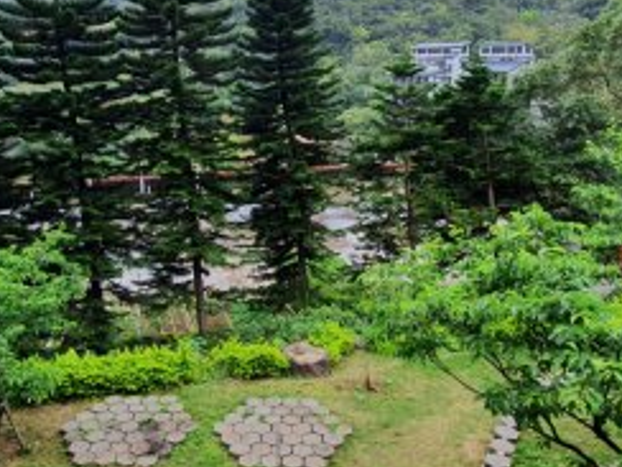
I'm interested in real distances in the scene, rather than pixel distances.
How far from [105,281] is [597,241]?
27.8 feet

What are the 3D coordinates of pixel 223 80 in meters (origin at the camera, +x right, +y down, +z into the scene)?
(-1.76, -3.07, 10.77)

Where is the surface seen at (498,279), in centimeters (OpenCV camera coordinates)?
(102, 20, 341)

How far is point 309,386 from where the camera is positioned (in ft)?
24.7

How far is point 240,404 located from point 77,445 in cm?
178

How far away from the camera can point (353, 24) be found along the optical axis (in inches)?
2007

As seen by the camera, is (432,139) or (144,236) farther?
(432,139)

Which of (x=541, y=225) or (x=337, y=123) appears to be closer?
(x=541, y=225)

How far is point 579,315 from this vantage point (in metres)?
2.97

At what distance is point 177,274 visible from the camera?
37.1 ft

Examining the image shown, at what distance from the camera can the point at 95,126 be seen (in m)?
9.76

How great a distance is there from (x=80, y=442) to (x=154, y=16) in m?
7.19

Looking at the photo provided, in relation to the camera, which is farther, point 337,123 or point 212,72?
point 337,123

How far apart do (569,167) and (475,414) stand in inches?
376

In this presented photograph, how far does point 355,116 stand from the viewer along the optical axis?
93.5 ft

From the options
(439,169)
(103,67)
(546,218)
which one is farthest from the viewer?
(439,169)

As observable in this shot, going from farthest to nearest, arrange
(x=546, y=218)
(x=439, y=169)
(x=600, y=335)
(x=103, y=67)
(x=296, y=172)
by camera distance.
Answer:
(x=439, y=169) > (x=296, y=172) > (x=103, y=67) > (x=546, y=218) > (x=600, y=335)

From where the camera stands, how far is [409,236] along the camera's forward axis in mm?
13320

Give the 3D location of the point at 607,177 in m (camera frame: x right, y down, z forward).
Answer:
(7.03, -1.55, 14.42)

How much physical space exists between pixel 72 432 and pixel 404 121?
932 cm

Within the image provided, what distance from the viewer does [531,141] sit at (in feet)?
47.1

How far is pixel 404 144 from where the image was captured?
12.7m

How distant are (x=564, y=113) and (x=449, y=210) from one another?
4.85 metres
